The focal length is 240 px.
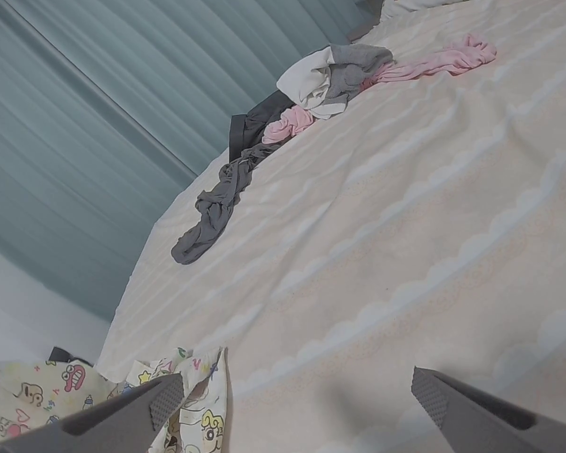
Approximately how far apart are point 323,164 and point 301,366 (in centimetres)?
28.3

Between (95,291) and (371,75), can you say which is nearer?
(371,75)

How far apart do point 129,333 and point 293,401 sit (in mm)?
539

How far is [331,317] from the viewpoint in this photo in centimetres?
18.0

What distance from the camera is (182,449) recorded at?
152 mm

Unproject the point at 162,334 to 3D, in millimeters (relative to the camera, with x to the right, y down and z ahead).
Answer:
(-208, 181, 369)

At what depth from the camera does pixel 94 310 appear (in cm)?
183.3

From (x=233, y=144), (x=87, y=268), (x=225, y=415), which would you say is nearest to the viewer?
(x=225, y=415)

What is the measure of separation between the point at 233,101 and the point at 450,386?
5.196 ft

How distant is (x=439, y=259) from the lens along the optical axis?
150 mm

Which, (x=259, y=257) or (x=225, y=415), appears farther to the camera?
(x=259, y=257)

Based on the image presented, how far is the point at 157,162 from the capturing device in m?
1.451

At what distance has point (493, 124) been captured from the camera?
7.20 inches

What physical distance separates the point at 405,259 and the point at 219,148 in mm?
1498

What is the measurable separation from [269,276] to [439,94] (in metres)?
0.321

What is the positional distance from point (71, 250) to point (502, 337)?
2301mm

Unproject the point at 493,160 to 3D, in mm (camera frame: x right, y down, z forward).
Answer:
(176, -61, 164)

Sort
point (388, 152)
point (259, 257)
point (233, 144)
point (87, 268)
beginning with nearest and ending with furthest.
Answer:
point (388, 152)
point (259, 257)
point (233, 144)
point (87, 268)

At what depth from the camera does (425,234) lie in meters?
0.171

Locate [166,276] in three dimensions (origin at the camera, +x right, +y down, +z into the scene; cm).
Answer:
(-28.2, 11.6, 55.0)

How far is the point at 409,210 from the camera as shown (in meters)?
0.195

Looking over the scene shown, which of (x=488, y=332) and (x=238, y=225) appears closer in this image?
(x=488, y=332)

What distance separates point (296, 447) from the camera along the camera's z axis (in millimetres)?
122
